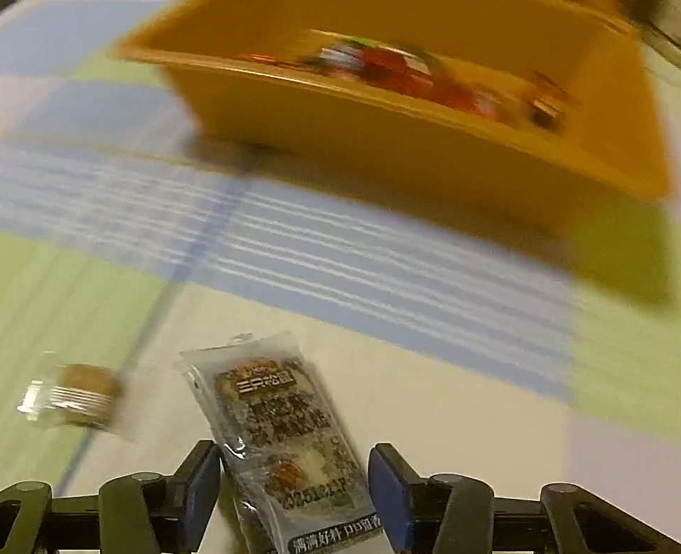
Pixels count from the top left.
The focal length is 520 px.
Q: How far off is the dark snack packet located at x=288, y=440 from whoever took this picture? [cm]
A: About 13.2 cm.
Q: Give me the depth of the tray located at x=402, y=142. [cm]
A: 22.5 cm.
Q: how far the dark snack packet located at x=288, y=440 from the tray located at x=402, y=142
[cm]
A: 14.3 cm
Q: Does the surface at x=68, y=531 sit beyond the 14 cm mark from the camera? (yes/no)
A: no
